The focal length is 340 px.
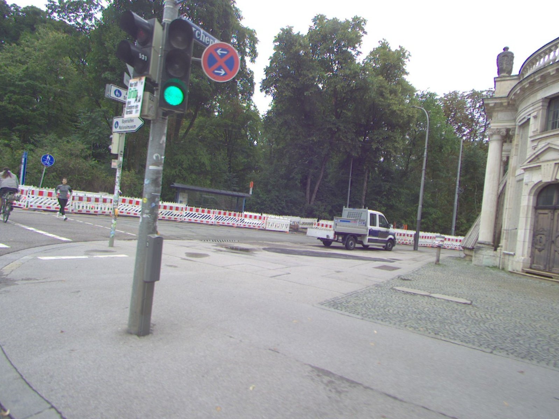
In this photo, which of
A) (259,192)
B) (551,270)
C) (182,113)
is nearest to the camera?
(182,113)

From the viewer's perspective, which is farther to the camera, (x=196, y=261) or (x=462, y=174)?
(x=462, y=174)

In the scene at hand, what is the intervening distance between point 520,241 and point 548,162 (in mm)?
2933

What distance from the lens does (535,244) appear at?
1208 cm

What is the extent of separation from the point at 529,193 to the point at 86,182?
2820cm

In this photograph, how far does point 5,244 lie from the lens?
8487 millimetres

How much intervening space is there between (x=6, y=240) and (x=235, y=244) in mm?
8062

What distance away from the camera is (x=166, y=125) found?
3773 mm

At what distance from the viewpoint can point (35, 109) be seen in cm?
3091

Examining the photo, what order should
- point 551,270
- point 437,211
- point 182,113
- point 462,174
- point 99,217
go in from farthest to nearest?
point 462,174 → point 437,211 → point 99,217 → point 551,270 → point 182,113

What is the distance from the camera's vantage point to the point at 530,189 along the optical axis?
12.3 metres

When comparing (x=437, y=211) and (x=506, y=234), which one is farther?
(x=437, y=211)

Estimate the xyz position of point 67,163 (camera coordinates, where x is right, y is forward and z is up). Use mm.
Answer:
(-14881, 25271, 3092)

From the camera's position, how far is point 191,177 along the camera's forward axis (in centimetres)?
3234

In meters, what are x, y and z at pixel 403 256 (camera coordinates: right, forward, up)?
(6.25, 17.07, -2.29)

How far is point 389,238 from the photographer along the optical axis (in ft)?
68.4

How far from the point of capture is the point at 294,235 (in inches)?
986

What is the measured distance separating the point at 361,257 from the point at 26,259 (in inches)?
447

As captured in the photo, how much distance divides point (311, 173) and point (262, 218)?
515 inches

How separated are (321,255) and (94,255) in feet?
25.9

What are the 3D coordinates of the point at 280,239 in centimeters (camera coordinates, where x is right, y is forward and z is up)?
(10, 2148, -177)

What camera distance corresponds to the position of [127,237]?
43.9 feet

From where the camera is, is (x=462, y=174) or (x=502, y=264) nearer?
(x=502, y=264)
